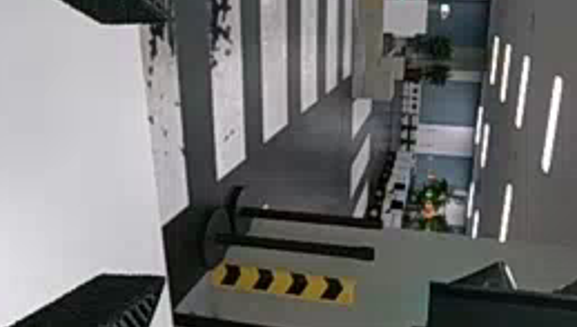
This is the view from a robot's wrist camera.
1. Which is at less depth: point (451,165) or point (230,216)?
point (230,216)
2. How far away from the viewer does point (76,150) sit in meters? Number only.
0.56
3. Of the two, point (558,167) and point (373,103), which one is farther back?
point (373,103)
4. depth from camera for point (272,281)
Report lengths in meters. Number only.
2.64
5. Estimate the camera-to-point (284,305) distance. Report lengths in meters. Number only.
2.71
